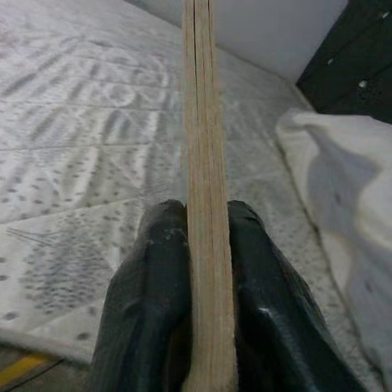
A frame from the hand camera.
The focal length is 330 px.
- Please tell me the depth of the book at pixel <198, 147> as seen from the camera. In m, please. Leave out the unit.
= 0.078
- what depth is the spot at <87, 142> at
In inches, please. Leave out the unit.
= 17.6
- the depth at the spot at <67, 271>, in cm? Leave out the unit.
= 28.8
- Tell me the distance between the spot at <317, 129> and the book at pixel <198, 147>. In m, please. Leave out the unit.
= 0.623
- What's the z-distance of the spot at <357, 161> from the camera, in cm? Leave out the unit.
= 54.1
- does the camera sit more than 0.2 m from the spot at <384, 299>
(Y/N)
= Y
